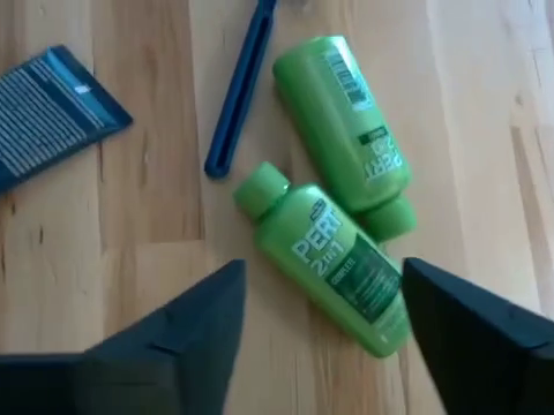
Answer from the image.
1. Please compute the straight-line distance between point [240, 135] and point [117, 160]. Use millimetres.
Best guess: 56 mm.
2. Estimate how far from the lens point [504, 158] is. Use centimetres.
The camera is 20.5 cm from point [504, 158].
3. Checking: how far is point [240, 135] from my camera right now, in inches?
Around 7.0 in.
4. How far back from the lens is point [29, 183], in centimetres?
Looks like 15.7 cm.
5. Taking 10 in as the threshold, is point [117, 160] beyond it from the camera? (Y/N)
N
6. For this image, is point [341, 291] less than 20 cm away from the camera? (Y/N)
Y
